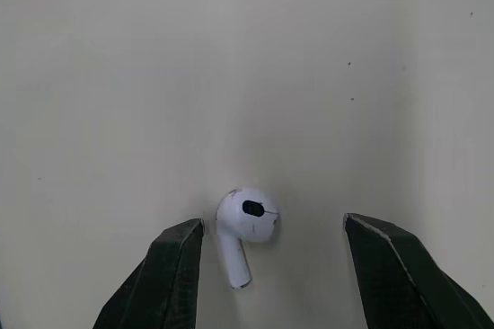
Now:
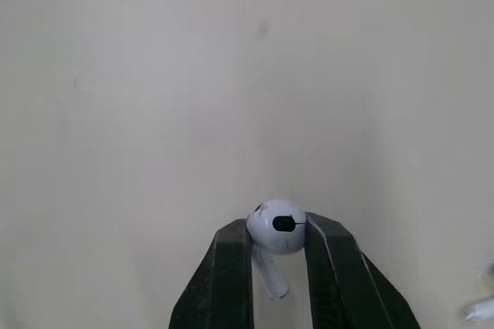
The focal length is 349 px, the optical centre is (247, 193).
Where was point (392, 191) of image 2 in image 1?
out of view
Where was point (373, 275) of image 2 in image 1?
on the gripper
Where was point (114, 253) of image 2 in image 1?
[153, 91]
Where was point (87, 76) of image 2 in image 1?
out of view
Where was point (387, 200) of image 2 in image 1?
out of view
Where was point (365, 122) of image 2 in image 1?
out of view
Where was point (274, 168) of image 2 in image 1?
out of view
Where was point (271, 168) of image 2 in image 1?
out of view
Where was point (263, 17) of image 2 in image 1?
out of view
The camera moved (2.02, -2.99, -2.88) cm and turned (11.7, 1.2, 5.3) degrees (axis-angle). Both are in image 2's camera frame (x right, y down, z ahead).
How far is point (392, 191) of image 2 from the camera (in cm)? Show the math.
In image 1: out of view, so can't triangulate
Estimated depth ≈ 14.5 cm
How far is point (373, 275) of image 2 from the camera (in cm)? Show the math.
In image 1: it moves with the camera, so can't triangulate
Estimated depth ≈ 7.0 cm
